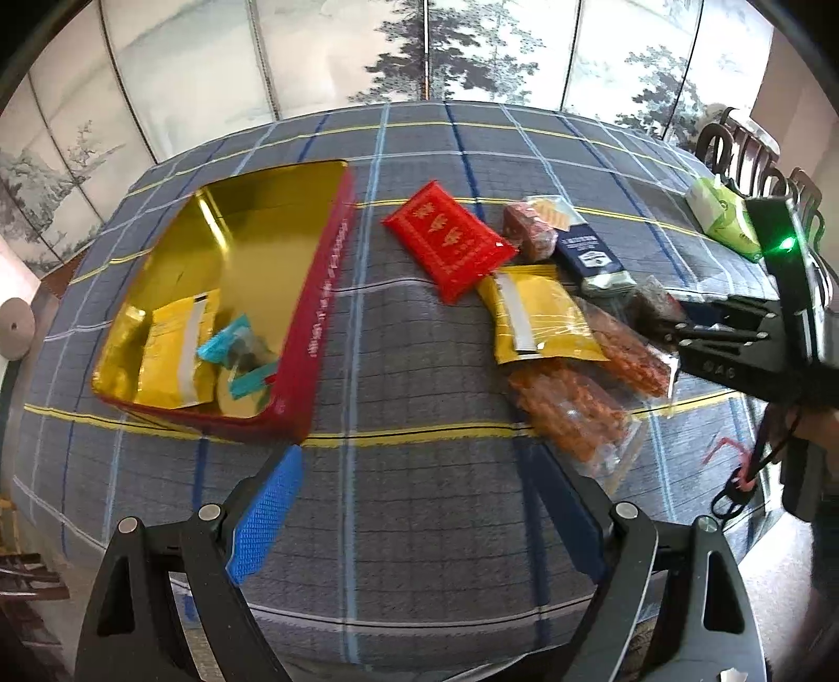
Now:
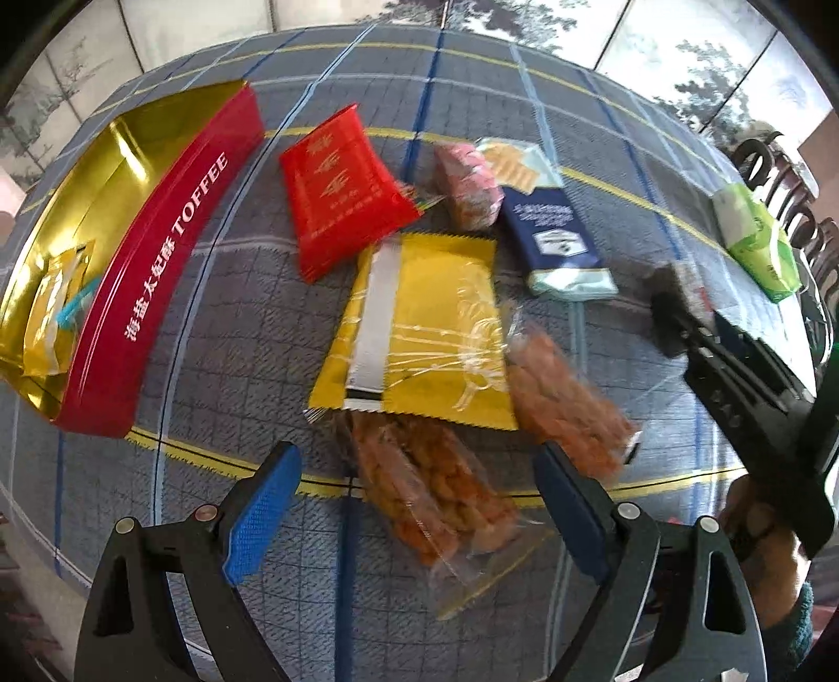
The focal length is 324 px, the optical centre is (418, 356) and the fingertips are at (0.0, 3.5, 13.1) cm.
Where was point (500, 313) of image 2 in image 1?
[576, 304]
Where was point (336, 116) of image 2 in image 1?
[425, 189]
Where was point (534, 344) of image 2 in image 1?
[600, 318]
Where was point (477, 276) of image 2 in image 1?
[556, 285]
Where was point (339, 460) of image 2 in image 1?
[508, 410]
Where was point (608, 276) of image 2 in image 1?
[628, 275]
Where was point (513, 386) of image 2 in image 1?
[598, 342]
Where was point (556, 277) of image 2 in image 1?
[598, 280]
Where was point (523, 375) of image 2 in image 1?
[600, 336]
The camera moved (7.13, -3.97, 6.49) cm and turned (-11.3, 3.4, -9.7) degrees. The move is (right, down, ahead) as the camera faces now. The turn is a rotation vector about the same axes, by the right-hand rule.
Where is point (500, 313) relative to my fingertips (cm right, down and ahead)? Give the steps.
In image 1: (576, 304)
Lens distortion: too large to triangulate
Estimated depth ≈ 14.3 cm
Right of the camera = (x - centre x) × depth / focal length = (500 - 418) × 14.3 / 324 = 3.6 cm
Down from the camera = (y - centre y) × depth / focal length = (313 - 356) × 14.3 / 324 = -1.9 cm
From the fingertips = (right, down, depth) - fingertips = (3.6, -1.9, 14.3) - (0.0, 3.5, 13.1) = (3.6, -5.4, 1.2) cm
Would the fingertips close on that exact spot? no
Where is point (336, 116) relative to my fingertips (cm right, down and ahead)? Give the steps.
In image 1: (425, 189)
Lens distortion: too large to triangulate
Estimated depth ≈ 15.3 cm
Right of the camera ≈ -5.0 cm
Down from the camera ≈ -14.7 cm
From the fingertips = (right, down, depth) - fingertips = (-5.0, -14.7, 15.3) - (0.0, 3.5, 13.1) = (-5.0, -18.2, 2.2) cm
Would the fingertips close on that exact spot? no
